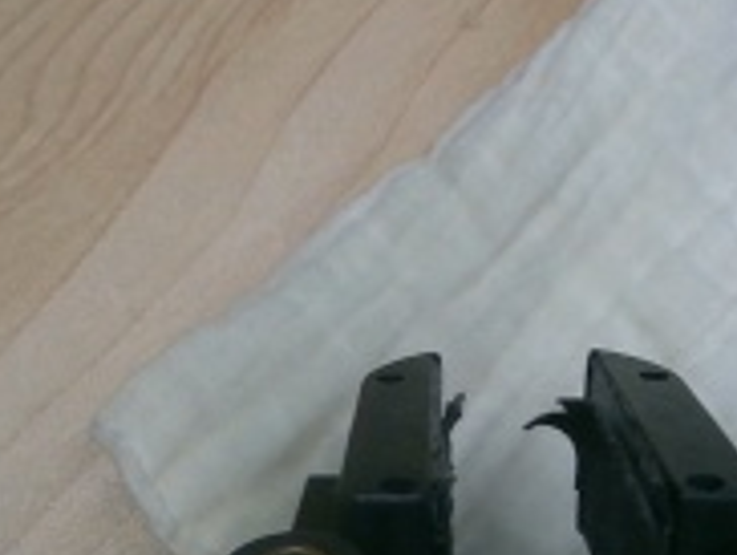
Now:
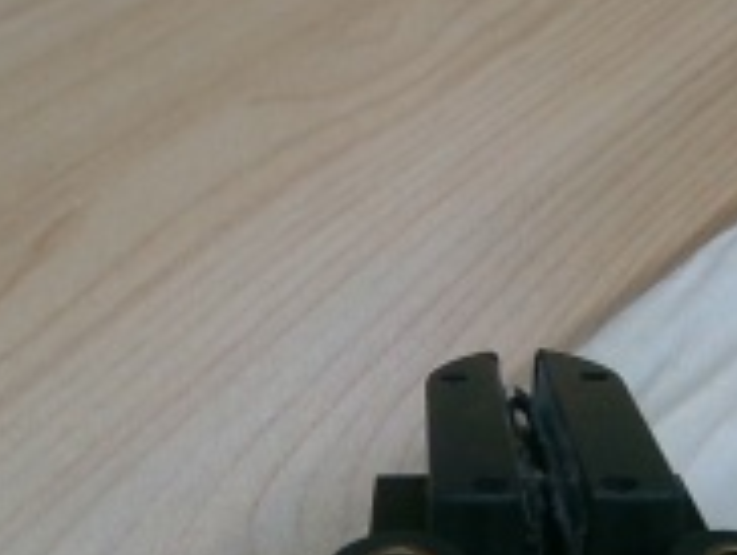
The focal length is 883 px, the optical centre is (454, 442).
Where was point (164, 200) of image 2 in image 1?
out of view
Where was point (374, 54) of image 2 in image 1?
out of view
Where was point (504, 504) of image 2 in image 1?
on the gripper
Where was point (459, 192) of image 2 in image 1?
out of view
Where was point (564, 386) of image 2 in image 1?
on the gripper
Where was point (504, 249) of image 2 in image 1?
out of view
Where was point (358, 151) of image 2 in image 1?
out of view
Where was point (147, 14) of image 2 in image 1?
out of view
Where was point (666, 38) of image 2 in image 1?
out of view
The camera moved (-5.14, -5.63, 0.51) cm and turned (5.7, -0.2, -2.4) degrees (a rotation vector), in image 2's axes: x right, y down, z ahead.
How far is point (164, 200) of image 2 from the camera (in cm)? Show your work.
Match in image 1: out of view, so can't triangulate
Depth ~ 17.3 cm
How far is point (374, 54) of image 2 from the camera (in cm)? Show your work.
Match in image 1: out of view, so can't triangulate
Depth ~ 19.3 cm
